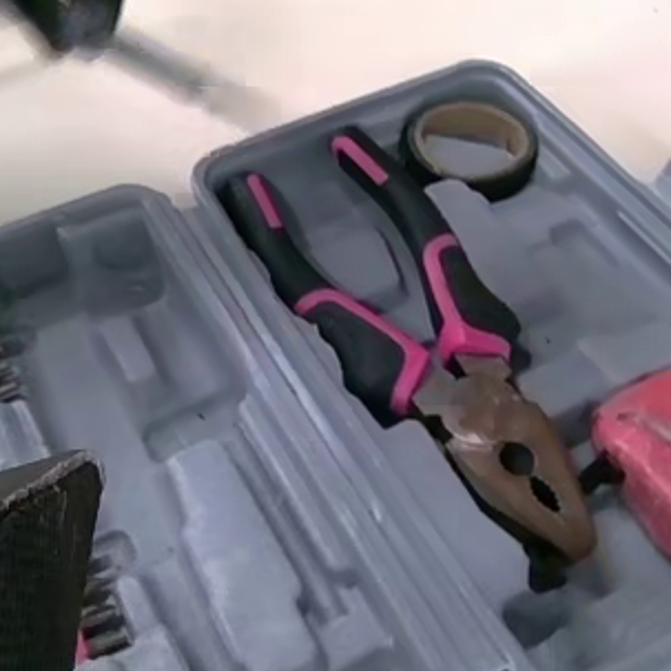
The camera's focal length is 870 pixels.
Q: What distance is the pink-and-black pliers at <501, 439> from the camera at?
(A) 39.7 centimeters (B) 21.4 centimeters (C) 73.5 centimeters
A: (B)
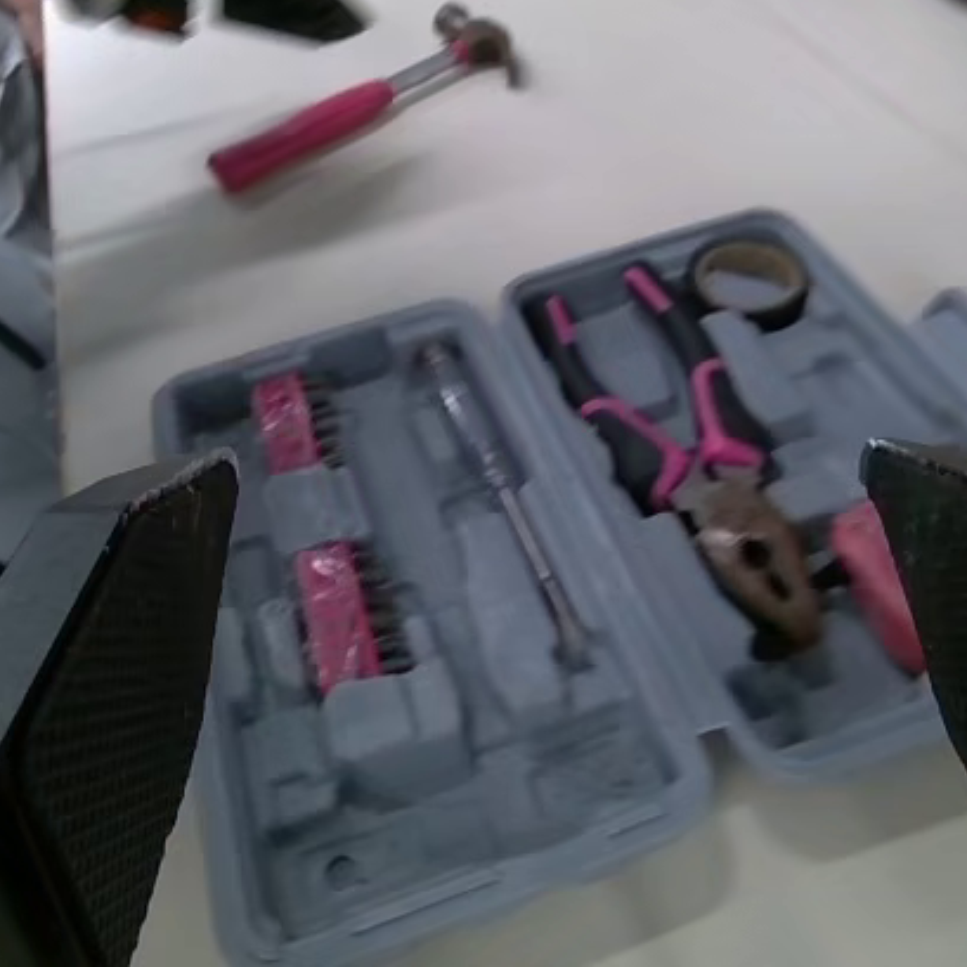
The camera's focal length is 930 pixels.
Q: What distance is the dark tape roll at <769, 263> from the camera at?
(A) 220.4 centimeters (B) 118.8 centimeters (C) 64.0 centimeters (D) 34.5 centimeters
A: (D)
